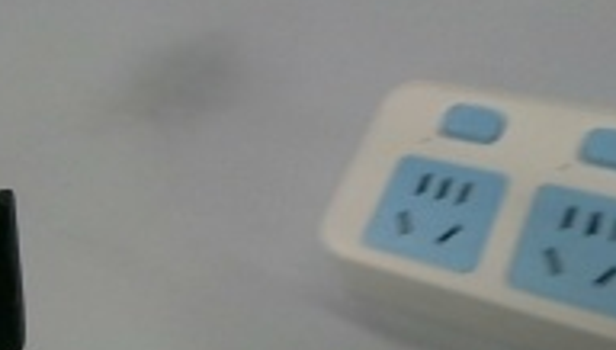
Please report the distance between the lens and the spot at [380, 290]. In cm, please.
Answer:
21.2
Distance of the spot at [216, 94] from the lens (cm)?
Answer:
29.9
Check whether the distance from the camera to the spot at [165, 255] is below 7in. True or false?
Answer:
False.
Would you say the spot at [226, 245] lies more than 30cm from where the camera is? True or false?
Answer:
False.
